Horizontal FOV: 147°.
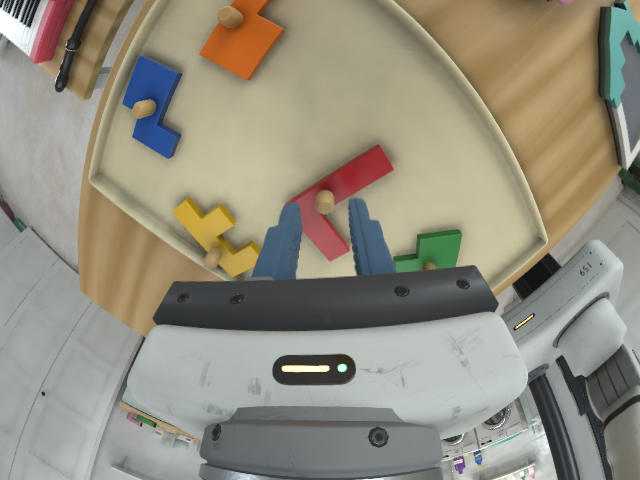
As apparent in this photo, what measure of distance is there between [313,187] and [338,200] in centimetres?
2.1

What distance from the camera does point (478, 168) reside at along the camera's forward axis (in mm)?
175

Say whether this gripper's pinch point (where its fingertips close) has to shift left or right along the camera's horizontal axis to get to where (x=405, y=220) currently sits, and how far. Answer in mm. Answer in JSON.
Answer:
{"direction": "right", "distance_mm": 70}

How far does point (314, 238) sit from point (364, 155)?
0.08 meters

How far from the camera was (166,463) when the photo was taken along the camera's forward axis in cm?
125.1

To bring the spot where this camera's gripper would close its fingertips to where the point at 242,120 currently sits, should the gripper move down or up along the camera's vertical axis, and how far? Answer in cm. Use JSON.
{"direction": "up", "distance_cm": 6.9}

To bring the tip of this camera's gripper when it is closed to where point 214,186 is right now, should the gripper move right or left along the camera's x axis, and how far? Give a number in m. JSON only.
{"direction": "left", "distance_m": 0.090}

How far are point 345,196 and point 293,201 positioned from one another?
40mm

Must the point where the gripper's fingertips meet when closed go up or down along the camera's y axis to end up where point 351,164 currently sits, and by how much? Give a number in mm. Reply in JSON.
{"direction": "up", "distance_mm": 36}

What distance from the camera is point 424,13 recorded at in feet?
0.37

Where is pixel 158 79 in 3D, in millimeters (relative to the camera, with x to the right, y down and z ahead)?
(-119, -118, 130)

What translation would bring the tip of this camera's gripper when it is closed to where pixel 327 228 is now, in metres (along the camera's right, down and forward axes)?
(0.003, 0.008, 0.039)

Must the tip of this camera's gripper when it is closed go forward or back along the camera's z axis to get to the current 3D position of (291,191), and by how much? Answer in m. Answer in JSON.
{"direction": "forward", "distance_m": 0.030}

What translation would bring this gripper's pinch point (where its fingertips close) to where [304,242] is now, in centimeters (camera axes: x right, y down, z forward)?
(-1.7, 1.9, 5.8)

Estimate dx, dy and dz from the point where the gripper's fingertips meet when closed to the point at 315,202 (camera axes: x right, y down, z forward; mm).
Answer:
(-7, -11, 26)

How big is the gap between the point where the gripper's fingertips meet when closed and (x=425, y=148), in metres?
0.09

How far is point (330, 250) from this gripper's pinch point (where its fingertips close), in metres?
0.06

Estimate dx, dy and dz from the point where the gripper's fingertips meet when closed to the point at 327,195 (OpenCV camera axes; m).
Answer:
(0.002, -0.014, 0.009)

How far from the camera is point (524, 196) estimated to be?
7.17 inches

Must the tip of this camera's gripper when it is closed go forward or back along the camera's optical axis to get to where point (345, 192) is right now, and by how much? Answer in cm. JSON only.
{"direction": "forward", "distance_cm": 2.0}
